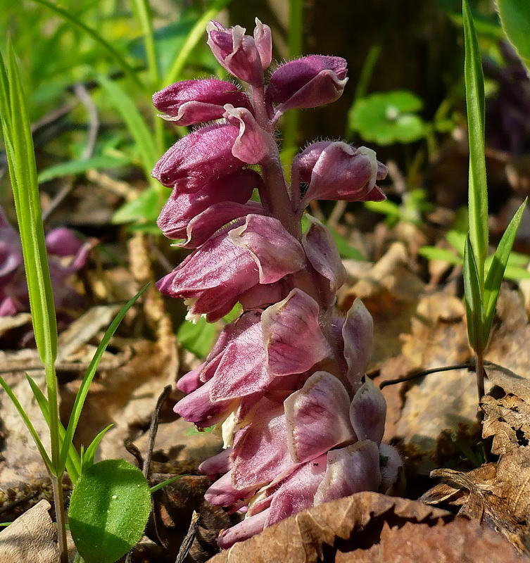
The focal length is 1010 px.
How far from the camera would you say the purple flower bud @ <198, 100> is? [cm] Number only.
20
How far is the purple flower spike @ <275, 286> from where the picture was taken? [cm] Number only.
21
From this vantage point, how far off is the surface at <403, 393>? [cm] Number only.
28
Find the depth of the sunlit grass blade @ <91, 376>. [cm] Number only.
21
How far is the purple flower bud @ <198, 100> to the sunlit grass blade @ <91, 376>? [cm] Number only.
6
How far away does the thin stick @ <154, 429> sit from the point where this was shot? [cm] Number only.
23
Tell me the distance between the camera and the surface at <234, 51>. [cm] Number only.
20
distance camera the surface at <501, 420>
[cm] Number only.
21
